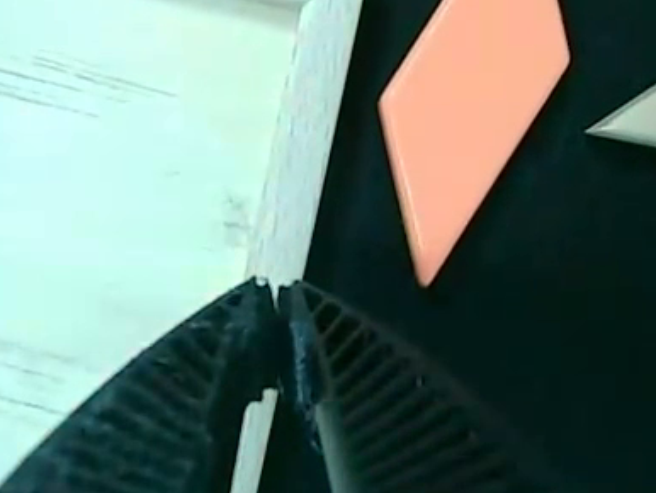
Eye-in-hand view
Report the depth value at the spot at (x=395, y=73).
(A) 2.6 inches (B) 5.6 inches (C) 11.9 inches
(B)
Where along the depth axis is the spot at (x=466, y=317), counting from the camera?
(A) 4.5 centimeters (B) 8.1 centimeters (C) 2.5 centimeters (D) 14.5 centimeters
(D)
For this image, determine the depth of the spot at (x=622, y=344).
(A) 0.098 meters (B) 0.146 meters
(B)
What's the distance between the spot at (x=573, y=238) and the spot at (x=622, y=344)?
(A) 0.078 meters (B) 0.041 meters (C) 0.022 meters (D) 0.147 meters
(C)
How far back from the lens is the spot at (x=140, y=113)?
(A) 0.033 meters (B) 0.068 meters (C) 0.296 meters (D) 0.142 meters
(D)
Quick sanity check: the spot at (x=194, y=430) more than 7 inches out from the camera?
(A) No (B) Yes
(A)
